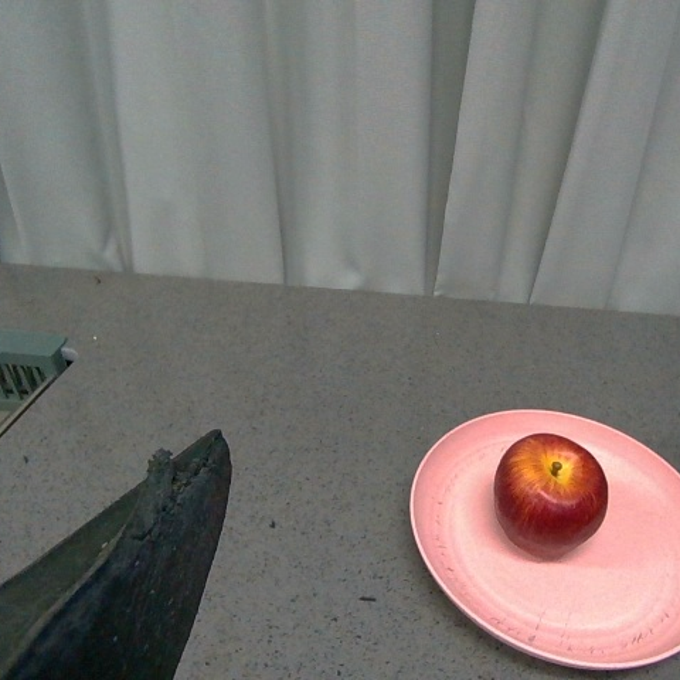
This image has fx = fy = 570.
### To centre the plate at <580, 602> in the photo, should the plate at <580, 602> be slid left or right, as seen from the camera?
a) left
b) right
a

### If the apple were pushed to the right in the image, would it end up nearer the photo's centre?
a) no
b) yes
a

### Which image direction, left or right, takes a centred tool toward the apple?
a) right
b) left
a

